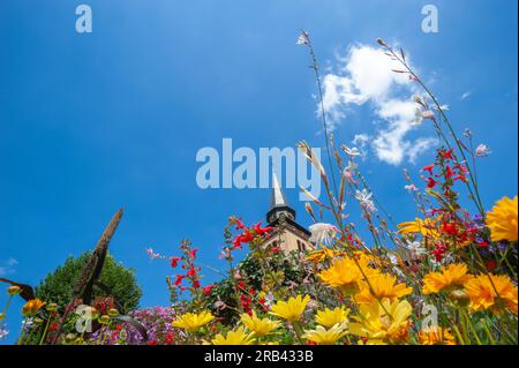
The z-distance from the camera to the yellow daisy flower at pixel 383,322 is 22.2 inches.
The object referred to as the orange gerbera flower at pixel 382,288 is roughly 2.4 inches long.
The distance between the camera and the orange gerbera flower at pixel 382,288 comes out to 22.4 inches.
